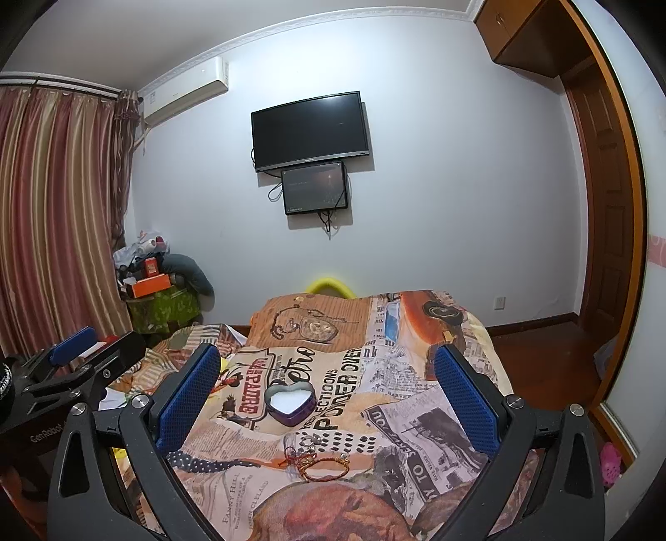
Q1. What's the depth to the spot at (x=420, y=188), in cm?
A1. 144.7 cm

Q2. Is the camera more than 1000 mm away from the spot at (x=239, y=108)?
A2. Yes

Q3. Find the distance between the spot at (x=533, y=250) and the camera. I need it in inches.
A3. 54.0 in

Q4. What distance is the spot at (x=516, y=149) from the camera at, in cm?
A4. 123.2 cm

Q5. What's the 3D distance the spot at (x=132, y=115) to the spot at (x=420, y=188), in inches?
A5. 99.8 in

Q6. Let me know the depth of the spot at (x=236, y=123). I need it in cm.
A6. 154.2 cm

